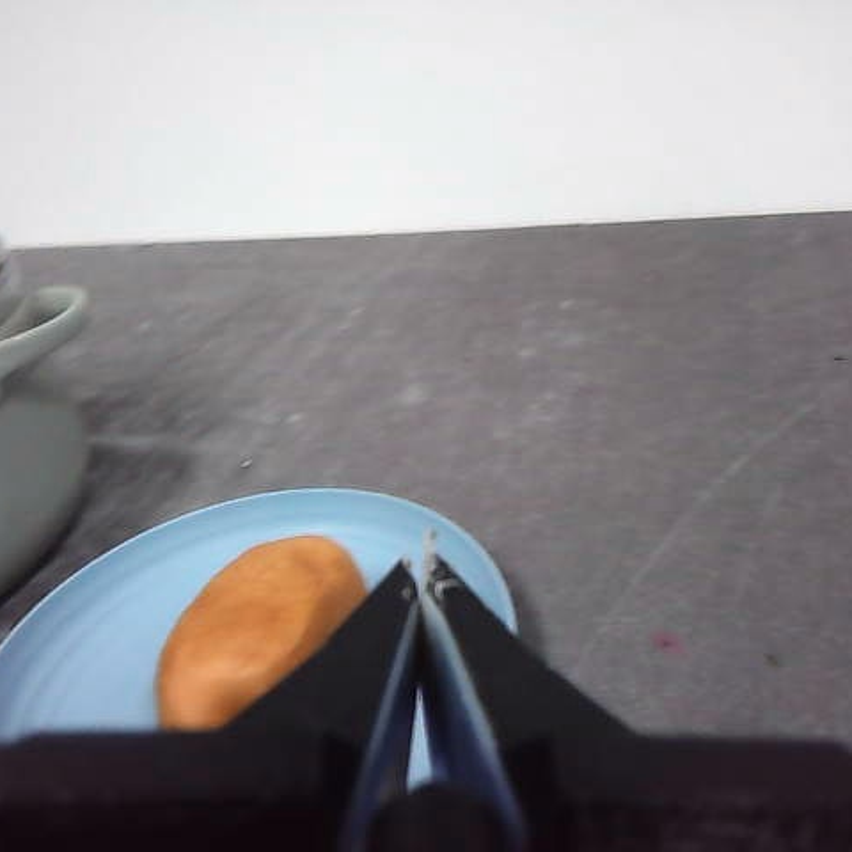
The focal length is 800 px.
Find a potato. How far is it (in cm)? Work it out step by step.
Pixel: (258, 629)
Edges: (156, 702), (345, 549)
Apparent size = √((345 - 156)² + (702 - 549)²) = 243 px
Physical size ≈ 8.2 cm
Distance from the camera = focal length × physical size / apparent size = 800 × 8.2 / 243 = 27.0 cm
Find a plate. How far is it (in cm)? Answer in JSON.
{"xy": [91, 641], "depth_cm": 33.1}
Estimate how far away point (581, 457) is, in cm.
42.1
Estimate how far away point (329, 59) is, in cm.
74.8
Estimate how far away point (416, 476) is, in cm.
42.6
